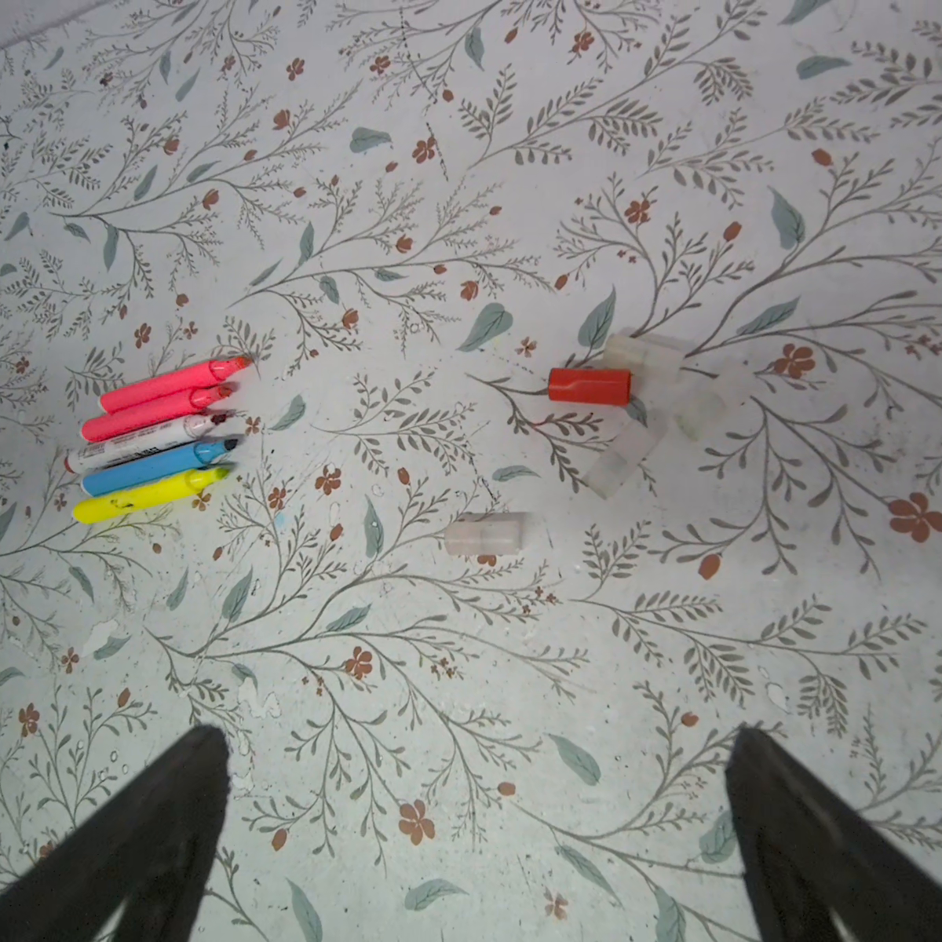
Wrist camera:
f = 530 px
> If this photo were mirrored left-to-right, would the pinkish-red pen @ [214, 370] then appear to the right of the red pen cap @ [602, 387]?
yes
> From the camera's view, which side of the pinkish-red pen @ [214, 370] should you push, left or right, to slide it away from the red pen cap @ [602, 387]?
right
